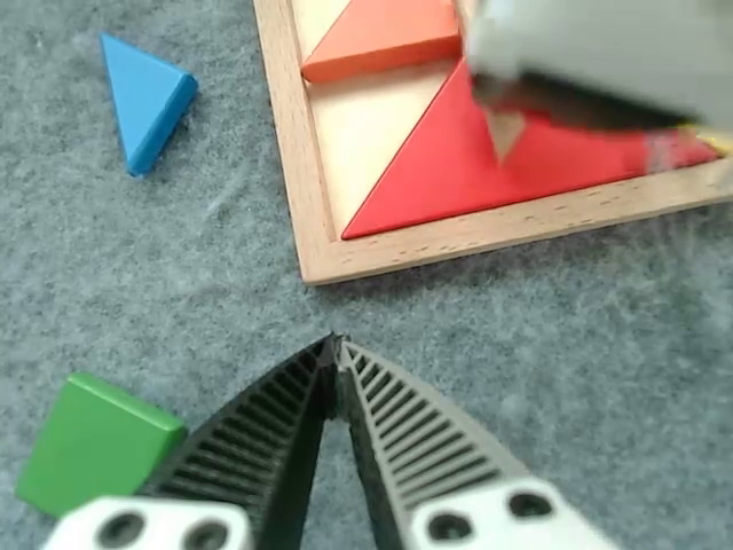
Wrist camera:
From the lens, the blue triangle located at (147, 96) is about 15.0 centimetres away.
The carpet located at (550, 345) has a depth from the camera of 13.1 centimetres.
Of the spot at pixel (215, 104) and the green block located at (93, 440), the lower depth value goes to the green block located at (93, 440).
The distance between the lens and the spot at pixel (403, 260) is 13.2 centimetres.
In the comparison between the spot at pixel (69, 25) and the spot at pixel (362, 447), the closer to the camera is the spot at pixel (362, 447).
Looking through the camera, the spot at pixel (694, 532) is about 12.0 centimetres away.
The carpet located at (550, 345) lies at a distance from the green block located at (93, 440) of about 11.9 centimetres.
